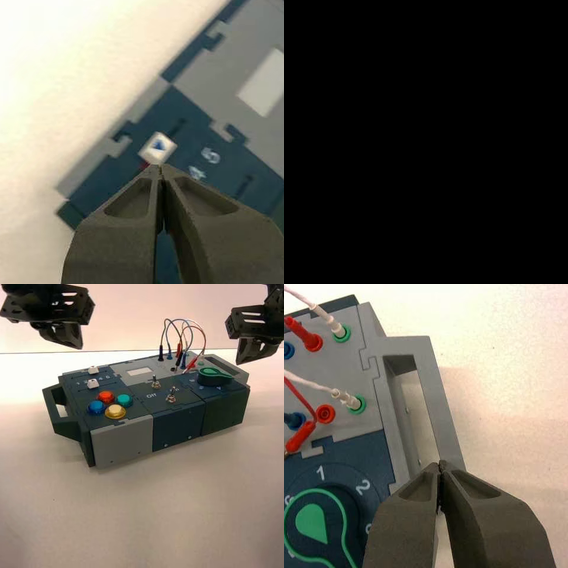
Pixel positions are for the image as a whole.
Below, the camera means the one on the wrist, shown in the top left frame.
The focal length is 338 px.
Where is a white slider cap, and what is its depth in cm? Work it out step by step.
Location: (157, 147)
Endpoints: (147, 162), (167, 137)
Size in the image = √((167 − 147)² + (162 − 137)²) = 32 px
Physical size ≈ 1.9 cm
Distance = focal length × physical size ÷ size in the image = 338 × 1.9 ÷ 32 = 20.1 cm
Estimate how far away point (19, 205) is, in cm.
27.5
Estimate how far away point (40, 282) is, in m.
0.262
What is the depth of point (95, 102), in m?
0.302
